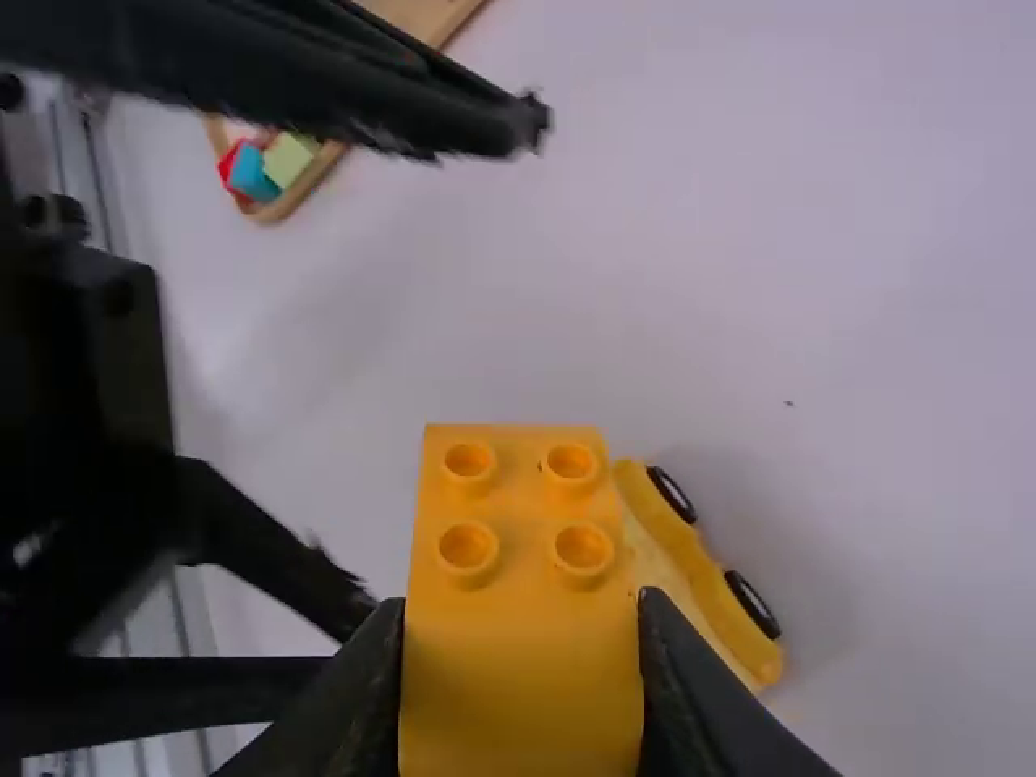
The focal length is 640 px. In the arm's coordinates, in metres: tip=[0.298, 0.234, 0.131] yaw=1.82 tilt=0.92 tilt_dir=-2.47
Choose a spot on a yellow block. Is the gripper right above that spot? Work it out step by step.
Yellow block: at (515, 649)
Where the gripper would land: (524, 628)
Gap right in the picture ≈ 0.005 m
Gap up in the picture ≈ -0.002 m
Picture right, in the arm's axes = (cos(yaw), sin(yaw)) = (cos(1.82), sin(1.82)) = (-0.247, 0.969)
Picture up, in the arm's axes = (-sin(yaw), cos(yaw)) = (-0.969, -0.247)
Move = gap right · picture right + gap up · picture up = 0.005 · (-0.247, 0.969) + (-0.002) · (-0.969, -0.247) = (0.001, 0.005) m
Goal = tip + move = (0.298, 0.234) + (0.001, 0.005) = (0.299, 0.239) m
Distance to move = √(0.001² + 0.005²) = 0.005 m
Lined up (within 0.02 m)? 0.005 < 0.02, so yes
